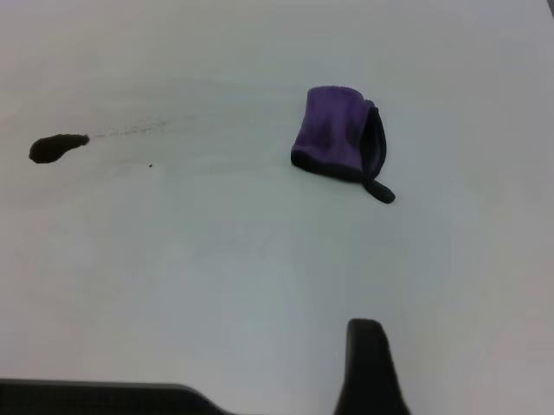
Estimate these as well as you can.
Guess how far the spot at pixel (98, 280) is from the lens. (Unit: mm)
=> 527
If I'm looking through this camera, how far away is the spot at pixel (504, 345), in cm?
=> 48.1
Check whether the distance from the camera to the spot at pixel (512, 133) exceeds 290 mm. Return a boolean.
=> true
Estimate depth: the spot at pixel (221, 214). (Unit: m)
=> 0.564
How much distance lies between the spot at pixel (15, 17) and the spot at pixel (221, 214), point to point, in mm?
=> 456
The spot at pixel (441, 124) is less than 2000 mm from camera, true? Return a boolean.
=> true
